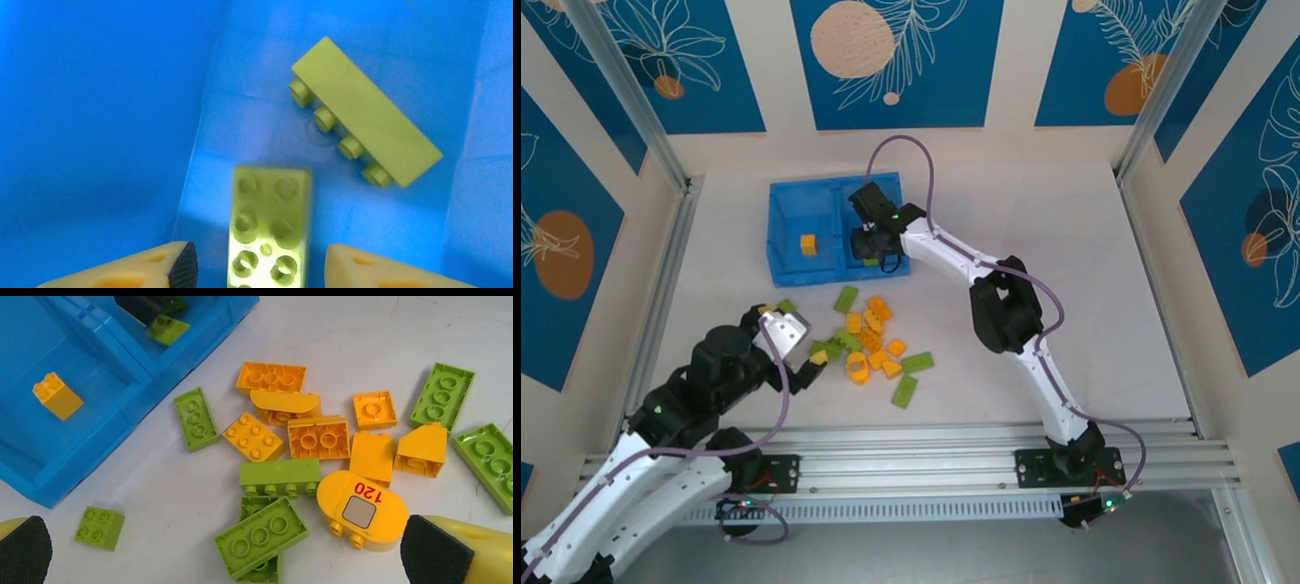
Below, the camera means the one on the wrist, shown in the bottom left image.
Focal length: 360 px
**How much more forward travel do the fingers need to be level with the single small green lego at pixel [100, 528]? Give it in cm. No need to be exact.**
about 17 centimeters

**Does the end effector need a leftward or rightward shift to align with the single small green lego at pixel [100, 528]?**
left

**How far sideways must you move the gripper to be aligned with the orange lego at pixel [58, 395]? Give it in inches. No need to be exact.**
7 inches left

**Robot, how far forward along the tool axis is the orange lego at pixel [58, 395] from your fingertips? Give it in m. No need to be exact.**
about 0.29 meters

